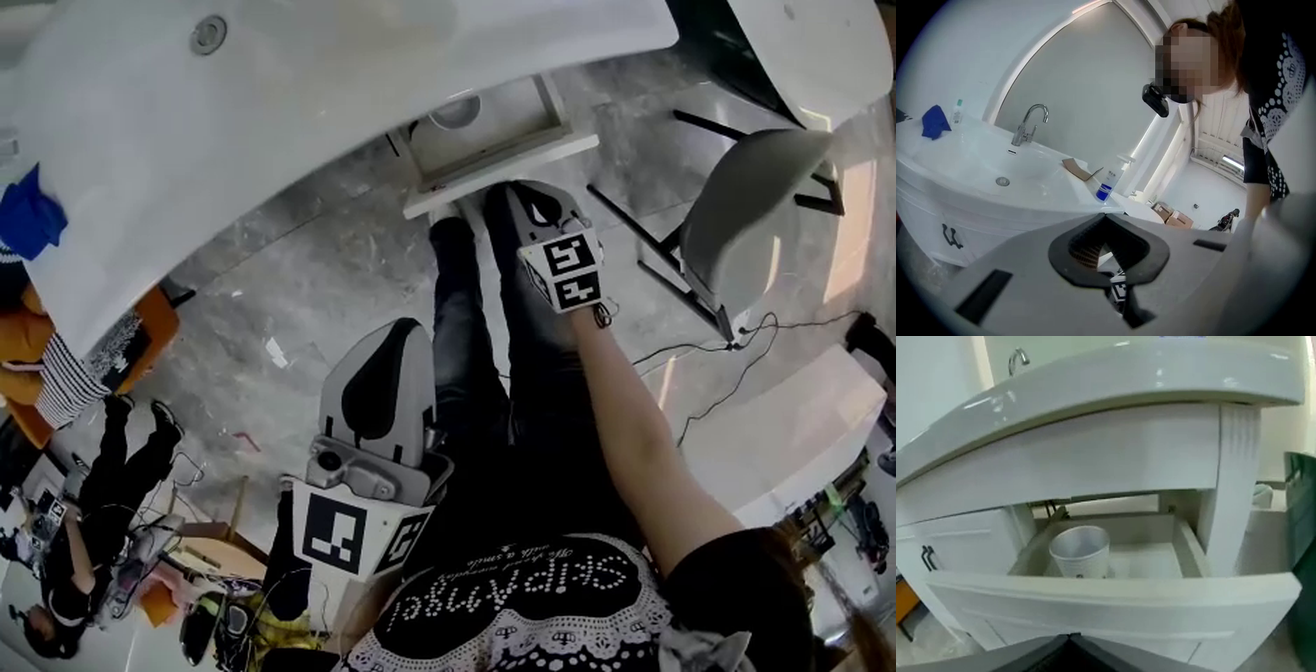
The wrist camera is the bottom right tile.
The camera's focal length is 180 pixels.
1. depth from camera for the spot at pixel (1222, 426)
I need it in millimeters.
180
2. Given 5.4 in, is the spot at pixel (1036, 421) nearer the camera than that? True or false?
False.
